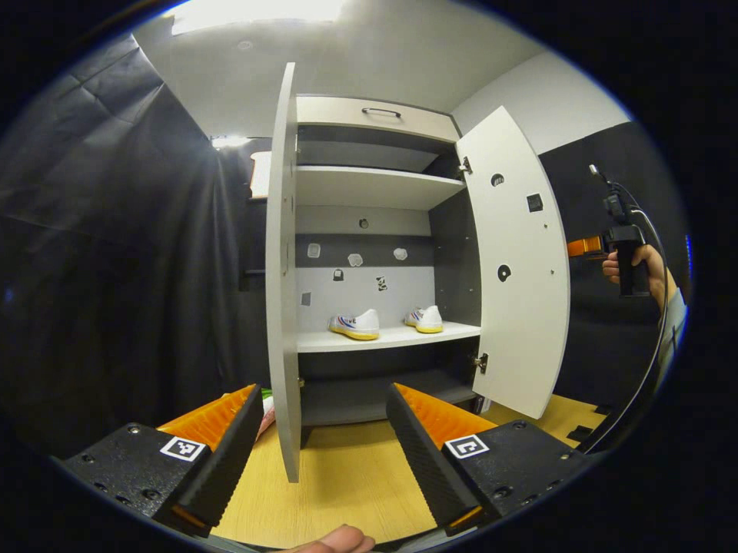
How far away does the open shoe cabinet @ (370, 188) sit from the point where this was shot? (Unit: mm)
About 664 millimeters.
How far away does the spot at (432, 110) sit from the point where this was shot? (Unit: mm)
About 630 millimeters.
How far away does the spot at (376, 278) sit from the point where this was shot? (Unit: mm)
About 799 millimeters.
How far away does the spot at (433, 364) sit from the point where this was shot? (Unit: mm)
About 798 millimeters.
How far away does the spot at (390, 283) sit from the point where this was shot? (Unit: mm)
About 815 millimeters.
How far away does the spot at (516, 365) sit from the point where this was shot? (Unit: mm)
About 442 millimeters.
